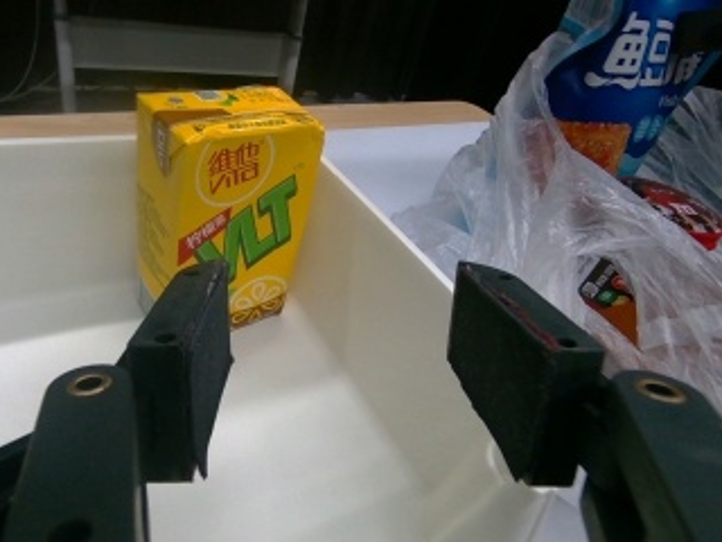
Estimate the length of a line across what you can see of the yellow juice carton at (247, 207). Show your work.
Real size ~ 7.2 cm
Opposite edges: (138, 207), (310, 207)
Size in the image = 310 - 138 = 172 px
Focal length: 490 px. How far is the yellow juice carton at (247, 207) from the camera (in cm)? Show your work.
Depth = focal length * real size / size in the image = 490 * 7.2 / 172 = 20.5 cm
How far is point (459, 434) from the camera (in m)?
0.17
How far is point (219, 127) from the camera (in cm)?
17.0
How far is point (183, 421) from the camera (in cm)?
7.3
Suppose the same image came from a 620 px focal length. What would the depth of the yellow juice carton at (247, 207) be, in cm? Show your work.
Depth = focal length * real size / size in the image = 620 * 7.2 / 172 = 26.0 cm
